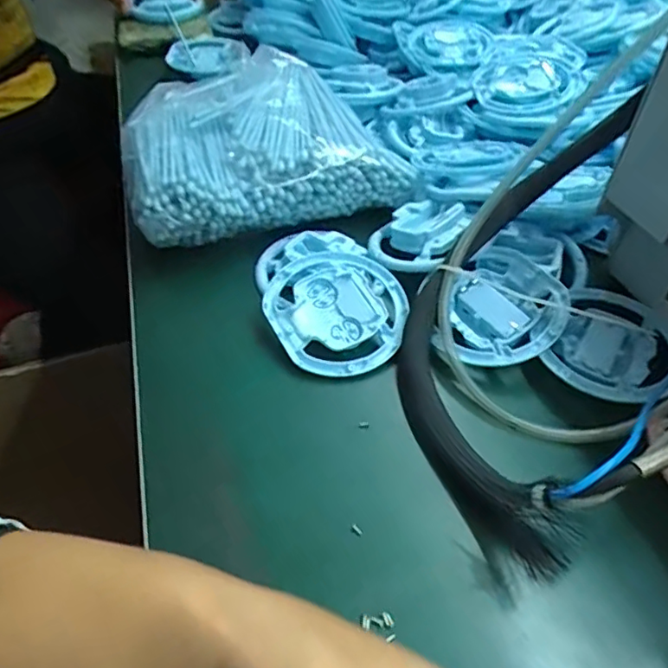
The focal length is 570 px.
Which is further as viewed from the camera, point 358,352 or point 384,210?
point 384,210

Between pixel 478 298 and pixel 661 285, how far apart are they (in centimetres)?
13.5

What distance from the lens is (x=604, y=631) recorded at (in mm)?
292

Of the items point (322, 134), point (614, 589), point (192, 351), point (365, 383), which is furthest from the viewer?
point (322, 134)

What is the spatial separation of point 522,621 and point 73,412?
1.894 feet

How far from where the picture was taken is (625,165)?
1.244 ft

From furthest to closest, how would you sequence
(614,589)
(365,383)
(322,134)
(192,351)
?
(322,134), (192,351), (365,383), (614,589)

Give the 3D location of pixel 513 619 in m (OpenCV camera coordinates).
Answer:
(0.093, 0.148, 0.295)

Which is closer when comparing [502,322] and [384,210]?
[502,322]

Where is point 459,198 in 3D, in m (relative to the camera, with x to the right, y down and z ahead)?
(0.109, -0.117, 0.492)

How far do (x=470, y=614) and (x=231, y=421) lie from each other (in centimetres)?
18.5

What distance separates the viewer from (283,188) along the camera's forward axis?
485 mm

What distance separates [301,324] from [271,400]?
0.06 meters

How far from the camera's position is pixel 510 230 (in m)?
0.47

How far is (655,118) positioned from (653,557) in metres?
0.26

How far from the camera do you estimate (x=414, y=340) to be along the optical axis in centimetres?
40.9

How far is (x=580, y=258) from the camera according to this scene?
471mm

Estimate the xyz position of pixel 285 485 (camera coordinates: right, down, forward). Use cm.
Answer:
(-2.9, 9.1, 34.2)

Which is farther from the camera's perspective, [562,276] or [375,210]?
[375,210]

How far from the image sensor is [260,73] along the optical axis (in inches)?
24.46

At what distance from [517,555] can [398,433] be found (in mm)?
98

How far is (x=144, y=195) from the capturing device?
1.521ft

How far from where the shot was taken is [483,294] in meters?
0.44
